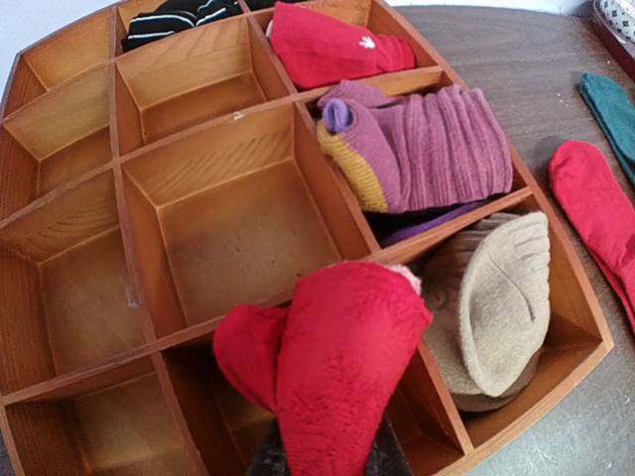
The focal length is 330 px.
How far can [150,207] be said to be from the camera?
154mm

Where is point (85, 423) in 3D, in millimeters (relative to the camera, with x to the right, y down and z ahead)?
(-122, 89, 122)

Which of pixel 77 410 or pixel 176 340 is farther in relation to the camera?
pixel 77 410

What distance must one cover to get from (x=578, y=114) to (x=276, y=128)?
0.281 metres

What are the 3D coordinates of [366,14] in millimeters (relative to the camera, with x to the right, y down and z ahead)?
(27, -159, 189)

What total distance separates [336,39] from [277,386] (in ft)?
0.536

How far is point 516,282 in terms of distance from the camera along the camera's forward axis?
114 mm

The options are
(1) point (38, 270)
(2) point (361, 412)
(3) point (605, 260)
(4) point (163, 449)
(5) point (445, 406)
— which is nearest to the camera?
(2) point (361, 412)

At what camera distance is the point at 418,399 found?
0.407 ft

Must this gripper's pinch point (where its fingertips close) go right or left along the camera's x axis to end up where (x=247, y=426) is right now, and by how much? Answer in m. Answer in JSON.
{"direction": "left", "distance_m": 0.036}

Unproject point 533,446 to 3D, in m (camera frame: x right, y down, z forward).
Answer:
(0.118, 0.114, 0.142)

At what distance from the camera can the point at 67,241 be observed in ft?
0.482

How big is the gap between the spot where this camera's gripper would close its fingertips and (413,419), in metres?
0.066

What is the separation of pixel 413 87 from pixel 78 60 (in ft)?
0.839

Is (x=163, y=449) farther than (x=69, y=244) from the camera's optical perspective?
No

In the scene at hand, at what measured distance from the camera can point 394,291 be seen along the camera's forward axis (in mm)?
83

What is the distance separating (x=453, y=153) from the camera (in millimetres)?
121

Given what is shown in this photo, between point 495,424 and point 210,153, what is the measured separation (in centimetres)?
17.0

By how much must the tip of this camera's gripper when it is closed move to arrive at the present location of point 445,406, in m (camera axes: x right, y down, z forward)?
(0.040, 0.002, 0.007)

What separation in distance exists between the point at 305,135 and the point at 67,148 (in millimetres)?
172

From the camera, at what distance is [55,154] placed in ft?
0.569

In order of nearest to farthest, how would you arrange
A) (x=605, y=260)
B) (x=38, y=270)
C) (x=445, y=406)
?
(x=445, y=406) → (x=38, y=270) → (x=605, y=260)

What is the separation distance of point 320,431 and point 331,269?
0.042 metres

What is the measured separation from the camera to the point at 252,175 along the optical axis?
6.91 inches

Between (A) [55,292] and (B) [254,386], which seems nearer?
(B) [254,386]

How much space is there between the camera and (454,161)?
12.1 cm

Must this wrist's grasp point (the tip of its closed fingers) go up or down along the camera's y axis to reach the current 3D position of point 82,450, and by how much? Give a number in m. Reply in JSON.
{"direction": "down", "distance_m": 0.051}
